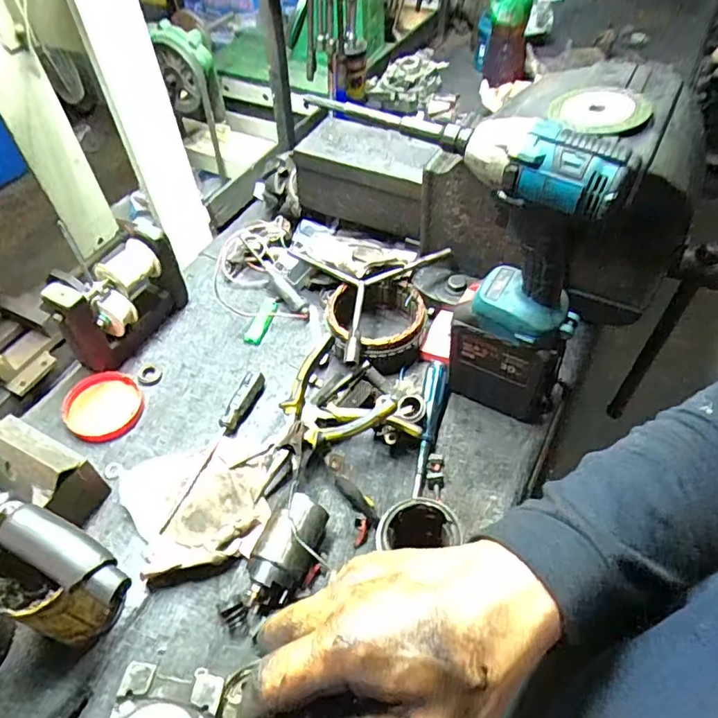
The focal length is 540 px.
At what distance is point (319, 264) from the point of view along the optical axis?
0.722 meters

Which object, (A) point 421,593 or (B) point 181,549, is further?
(B) point 181,549

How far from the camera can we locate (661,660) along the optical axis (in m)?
0.247

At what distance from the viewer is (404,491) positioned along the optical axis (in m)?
0.608

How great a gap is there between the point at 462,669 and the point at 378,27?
3.406 feet

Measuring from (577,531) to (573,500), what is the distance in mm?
25

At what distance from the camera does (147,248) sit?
63.5cm

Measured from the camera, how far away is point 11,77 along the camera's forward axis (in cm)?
81.0

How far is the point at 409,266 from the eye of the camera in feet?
2.339

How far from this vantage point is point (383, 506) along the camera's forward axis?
1.980 ft

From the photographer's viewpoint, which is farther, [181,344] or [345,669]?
[181,344]

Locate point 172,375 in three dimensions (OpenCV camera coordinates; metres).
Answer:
(-0.235, 0.021, 0.686)

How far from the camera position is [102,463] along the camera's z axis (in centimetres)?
61.6

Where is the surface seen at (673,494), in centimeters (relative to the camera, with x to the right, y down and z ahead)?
(17.0, 7.3, 29.5)

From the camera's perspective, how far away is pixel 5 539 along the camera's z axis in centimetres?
33.4

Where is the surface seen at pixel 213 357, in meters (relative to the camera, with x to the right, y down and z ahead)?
(-0.188, -0.002, 0.702)

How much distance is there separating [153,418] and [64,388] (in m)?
0.127

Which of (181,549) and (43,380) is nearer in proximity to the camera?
(181,549)

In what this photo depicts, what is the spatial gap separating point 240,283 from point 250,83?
48.9 centimetres

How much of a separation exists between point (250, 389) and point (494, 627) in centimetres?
45.5

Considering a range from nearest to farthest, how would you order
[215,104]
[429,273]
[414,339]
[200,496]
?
[200,496] < [414,339] < [429,273] < [215,104]

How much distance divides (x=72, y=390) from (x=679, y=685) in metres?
0.635

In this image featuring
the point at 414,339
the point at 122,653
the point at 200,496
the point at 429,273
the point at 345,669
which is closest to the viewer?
the point at 345,669
